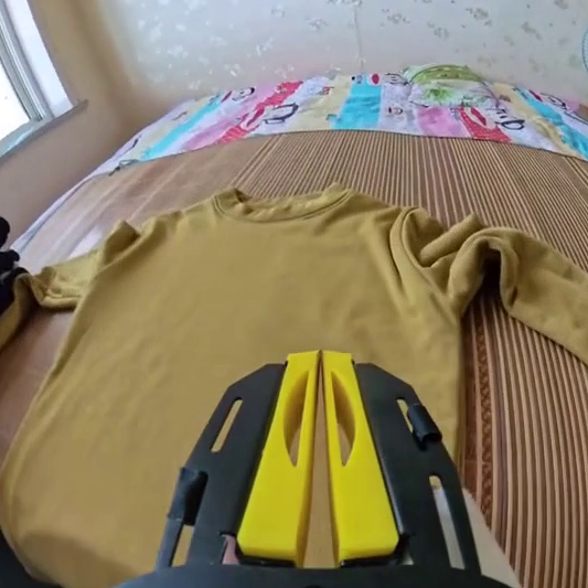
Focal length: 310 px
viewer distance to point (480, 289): 288 millimeters
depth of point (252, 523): 54 millimeters
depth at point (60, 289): 462 millimeters
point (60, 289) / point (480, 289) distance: 627 millimeters
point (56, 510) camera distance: 190 millimeters
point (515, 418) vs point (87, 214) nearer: point (515, 418)
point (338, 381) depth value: 101 millimeters
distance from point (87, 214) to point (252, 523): 899 millimeters
